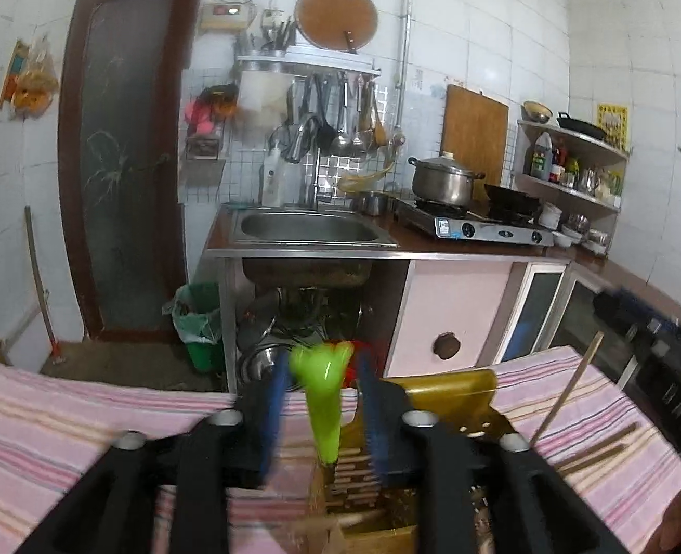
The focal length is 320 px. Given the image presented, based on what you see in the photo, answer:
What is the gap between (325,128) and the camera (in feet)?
3.782

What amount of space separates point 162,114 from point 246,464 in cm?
143.8

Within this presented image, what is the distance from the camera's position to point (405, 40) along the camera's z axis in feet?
3.862

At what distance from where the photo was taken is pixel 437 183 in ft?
3.675

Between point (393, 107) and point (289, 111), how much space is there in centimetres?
48.0

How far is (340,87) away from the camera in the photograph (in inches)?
46.05

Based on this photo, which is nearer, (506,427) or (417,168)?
(506,427)

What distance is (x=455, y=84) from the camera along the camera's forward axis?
4.397 feet

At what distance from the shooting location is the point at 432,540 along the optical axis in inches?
1.59

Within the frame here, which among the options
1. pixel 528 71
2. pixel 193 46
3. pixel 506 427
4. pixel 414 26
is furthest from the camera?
pixel 528 71

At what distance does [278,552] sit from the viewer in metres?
0.191

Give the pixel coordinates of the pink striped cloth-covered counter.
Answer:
(61,441)

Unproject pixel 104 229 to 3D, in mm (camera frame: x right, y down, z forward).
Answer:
(-1103, -229, 1199)

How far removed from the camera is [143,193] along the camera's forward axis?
3.916 ft

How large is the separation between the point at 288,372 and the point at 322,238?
913mm

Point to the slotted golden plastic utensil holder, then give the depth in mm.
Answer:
(457, 395), 194 mm

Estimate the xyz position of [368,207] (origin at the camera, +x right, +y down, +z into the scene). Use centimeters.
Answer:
(12.4, -30.2, 137.1)

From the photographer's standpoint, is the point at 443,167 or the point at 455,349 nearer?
the point at 443,167

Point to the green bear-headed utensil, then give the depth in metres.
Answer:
[324, 406], 0.113 metres

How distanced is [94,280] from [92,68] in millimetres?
1047
